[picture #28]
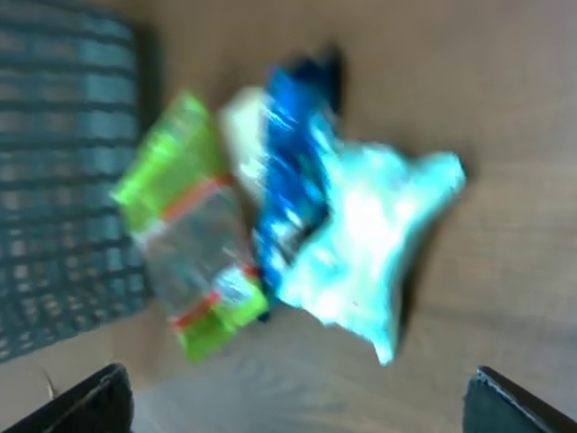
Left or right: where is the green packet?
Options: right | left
left
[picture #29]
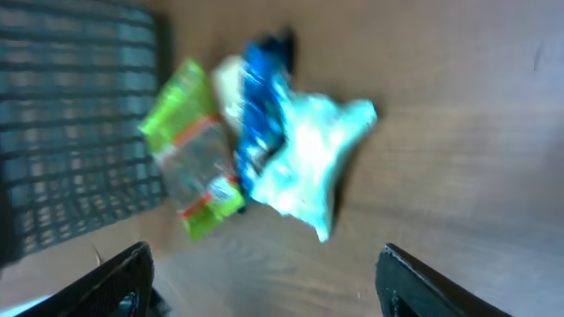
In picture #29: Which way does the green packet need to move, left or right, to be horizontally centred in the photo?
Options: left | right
right
